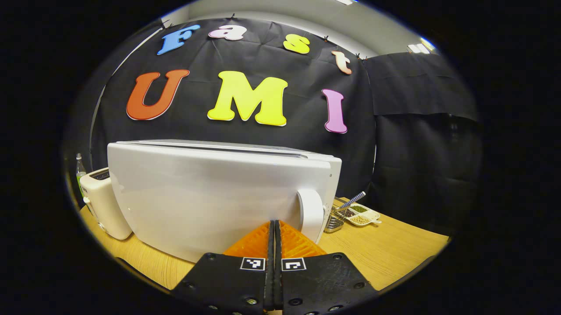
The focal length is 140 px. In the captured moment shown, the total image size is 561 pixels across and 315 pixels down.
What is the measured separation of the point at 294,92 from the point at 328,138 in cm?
30.9

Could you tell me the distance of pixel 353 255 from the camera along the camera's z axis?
0.706ft

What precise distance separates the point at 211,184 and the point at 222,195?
0.62 inches

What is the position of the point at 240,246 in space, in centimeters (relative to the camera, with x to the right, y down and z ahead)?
(-2.9, 7.6, 8.5)

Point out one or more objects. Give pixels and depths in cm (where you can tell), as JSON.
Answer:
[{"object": "microwave door", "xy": [210, 197], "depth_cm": 11.8}, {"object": "toaster", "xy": [103, 203]}, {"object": "handle", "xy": [310, 214], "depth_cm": 12.4}, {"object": "small rack", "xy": [335, 221], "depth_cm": 34.2}]

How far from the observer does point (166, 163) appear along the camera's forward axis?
101 millimetres

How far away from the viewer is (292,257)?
72 mm

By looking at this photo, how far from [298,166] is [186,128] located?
515mm

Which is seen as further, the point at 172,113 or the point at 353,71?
the point at 353,71

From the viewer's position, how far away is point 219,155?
4.63 inches

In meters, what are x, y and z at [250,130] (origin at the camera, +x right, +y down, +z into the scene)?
(-0.115, -0.135, 0.549)

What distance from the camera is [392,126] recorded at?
71.7 cm

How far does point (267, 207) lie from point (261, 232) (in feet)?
0.104

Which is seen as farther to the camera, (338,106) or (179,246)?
(338,106)

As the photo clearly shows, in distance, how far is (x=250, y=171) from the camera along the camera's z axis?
0.413 feet

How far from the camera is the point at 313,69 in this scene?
2.083 ft

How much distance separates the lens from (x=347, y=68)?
2.313 ft

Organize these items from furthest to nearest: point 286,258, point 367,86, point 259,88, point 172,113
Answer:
point 367,86 > point 259,88 > point 172,113 > point 286,258
